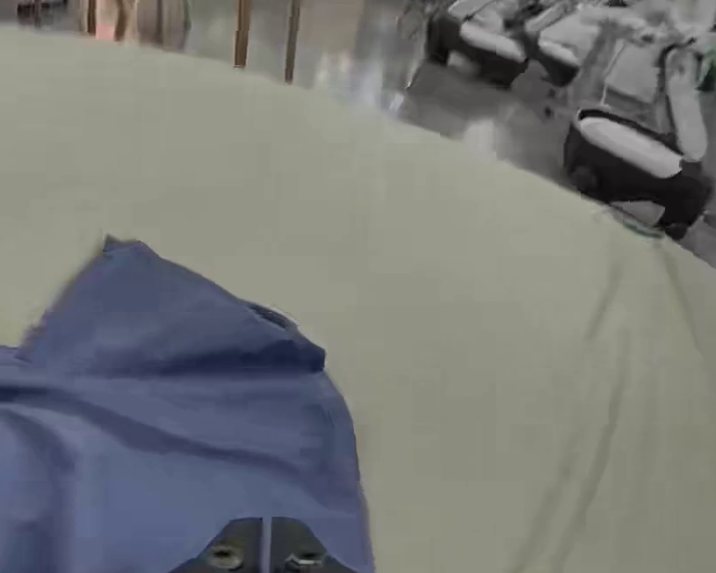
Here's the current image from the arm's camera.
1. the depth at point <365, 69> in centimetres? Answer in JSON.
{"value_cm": 289.4}
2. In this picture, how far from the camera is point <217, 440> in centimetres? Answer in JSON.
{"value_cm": 21.3}
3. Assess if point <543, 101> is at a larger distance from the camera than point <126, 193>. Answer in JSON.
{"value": true}
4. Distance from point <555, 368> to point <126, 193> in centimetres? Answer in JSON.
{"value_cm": 43.1}
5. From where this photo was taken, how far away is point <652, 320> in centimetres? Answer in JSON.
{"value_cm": 52.7}
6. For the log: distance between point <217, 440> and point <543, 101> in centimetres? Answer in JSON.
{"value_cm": 377.6}
